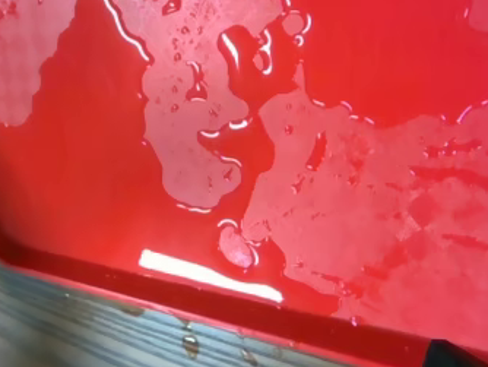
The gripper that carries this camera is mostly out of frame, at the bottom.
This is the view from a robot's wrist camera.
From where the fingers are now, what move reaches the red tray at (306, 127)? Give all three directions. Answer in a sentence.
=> In the end effector's own frame, reaching the red tray at (306, 127) takes a move of 0.053 metres to the right, 0.003 metres up and 0.145 metres forward.
